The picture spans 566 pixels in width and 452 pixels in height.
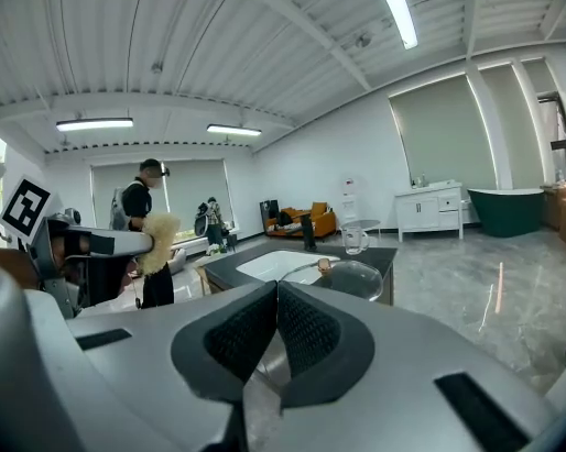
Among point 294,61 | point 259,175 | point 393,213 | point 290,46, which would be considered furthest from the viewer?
point 259,175

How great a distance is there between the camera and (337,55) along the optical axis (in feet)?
4.626

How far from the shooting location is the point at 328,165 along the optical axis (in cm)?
344.1

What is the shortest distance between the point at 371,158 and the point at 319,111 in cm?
151.1

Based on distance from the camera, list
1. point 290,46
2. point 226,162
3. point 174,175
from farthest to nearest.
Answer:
point 226,162
point 174,175
point 290,46

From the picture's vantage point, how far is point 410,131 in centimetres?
223.0

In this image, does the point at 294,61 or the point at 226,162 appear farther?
the point at 226,162

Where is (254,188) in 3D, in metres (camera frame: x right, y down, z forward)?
(-0.874, -1.152, 5.004)

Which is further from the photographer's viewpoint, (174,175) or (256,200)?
(256,200)

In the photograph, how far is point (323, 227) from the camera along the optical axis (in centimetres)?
334.3

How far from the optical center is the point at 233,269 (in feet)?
2.426

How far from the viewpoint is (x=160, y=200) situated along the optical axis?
350.7cm

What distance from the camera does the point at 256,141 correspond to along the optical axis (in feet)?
14.969

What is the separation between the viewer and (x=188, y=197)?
392.6cm

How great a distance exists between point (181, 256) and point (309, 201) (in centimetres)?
313.7

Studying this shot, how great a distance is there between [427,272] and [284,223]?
300.6cm

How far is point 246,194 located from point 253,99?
2806 mm

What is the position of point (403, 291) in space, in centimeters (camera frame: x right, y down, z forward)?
(110.5, 64.1, 133.1)

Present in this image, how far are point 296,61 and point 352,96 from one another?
1.443 metres

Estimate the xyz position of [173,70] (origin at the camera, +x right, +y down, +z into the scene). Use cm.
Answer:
(-137.6, -187.4, 128.2)

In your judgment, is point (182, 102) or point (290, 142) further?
point (290, 142)

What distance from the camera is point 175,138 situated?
10.213 ft

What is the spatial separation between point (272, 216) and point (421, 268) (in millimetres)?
3728
